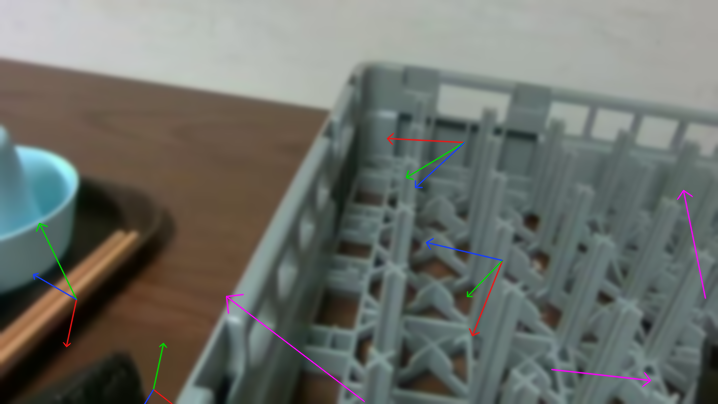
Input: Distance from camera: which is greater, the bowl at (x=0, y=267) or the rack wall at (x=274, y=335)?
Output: the bowl
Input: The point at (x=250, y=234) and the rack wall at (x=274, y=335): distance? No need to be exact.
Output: 18 centimetres
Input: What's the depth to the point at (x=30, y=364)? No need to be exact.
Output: 31 centimetres
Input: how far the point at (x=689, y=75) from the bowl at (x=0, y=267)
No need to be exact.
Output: 58 centimetres
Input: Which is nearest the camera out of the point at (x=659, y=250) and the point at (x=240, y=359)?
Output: the point at (x=240, y=359)
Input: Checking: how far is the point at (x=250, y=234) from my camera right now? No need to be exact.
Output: 42 centimetres
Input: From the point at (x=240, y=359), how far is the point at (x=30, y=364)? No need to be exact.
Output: 16 centimetres
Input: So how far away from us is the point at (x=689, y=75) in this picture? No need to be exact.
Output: 53 centimetres
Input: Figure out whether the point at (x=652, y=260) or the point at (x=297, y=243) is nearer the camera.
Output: the point at (x=297, y=243)
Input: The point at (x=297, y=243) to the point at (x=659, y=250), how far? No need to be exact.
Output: 23 centimetres
